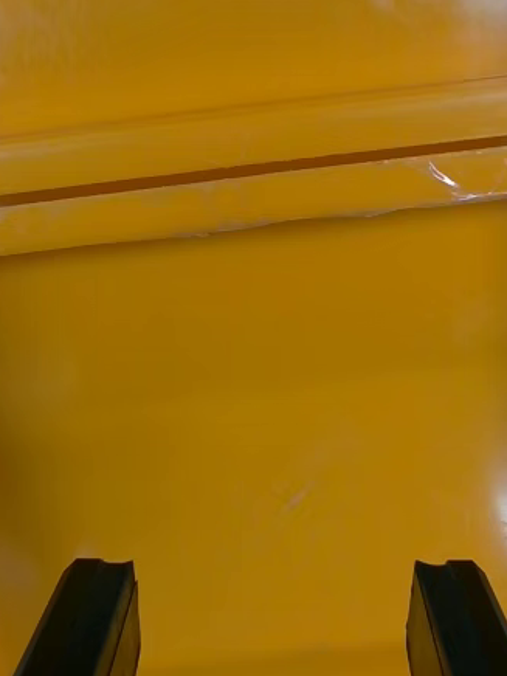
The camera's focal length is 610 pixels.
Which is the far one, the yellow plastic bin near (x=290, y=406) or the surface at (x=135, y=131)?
yellow plastic bin near (x=290, y=406)

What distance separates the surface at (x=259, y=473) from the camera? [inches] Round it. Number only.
11

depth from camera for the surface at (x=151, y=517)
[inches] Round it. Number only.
12

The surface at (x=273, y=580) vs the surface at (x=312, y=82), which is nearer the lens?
surface at (x=312, y=82)

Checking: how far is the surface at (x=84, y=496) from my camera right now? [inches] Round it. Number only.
12

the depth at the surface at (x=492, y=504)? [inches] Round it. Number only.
12

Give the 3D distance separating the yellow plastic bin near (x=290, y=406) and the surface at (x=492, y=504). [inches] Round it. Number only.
4

